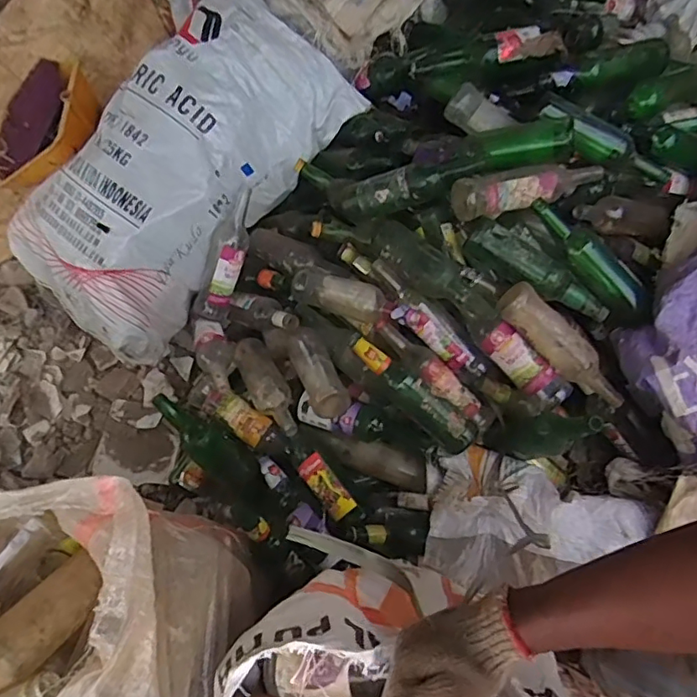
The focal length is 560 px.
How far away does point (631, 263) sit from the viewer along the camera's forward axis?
3.626ft

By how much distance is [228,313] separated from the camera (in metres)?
1.181

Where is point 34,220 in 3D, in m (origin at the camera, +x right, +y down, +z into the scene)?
(-0.606, -0.246, 1.109)

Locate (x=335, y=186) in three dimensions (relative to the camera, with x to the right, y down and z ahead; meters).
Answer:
(-0.025, -0.315, 1.113)

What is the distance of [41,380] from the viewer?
47.90 inches

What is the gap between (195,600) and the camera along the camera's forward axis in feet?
2.001

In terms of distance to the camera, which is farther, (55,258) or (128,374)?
(128,374)

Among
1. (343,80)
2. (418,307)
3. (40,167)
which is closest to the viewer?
(418,307)

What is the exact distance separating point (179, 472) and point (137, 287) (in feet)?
1.218

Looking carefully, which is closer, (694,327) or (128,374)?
(694,327)

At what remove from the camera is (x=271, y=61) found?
3.612 ft

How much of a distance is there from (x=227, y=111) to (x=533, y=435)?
0.825 m

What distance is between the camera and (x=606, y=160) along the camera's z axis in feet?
3.322

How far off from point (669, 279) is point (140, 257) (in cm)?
91.7

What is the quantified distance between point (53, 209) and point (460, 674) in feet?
3.452

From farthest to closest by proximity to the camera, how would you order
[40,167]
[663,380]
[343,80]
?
[40,167] > [343,80] > [663,380]

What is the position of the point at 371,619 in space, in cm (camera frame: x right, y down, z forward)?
(2.5, 28.7, 57.9)

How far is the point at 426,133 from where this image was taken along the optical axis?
1128 millimetres

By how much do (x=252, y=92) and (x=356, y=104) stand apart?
20.9 cm

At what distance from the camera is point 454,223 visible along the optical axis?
105.7 cm

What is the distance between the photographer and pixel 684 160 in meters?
1.097

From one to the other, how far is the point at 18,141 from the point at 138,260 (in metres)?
0.551

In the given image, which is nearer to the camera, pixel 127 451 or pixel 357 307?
pixel 357 307
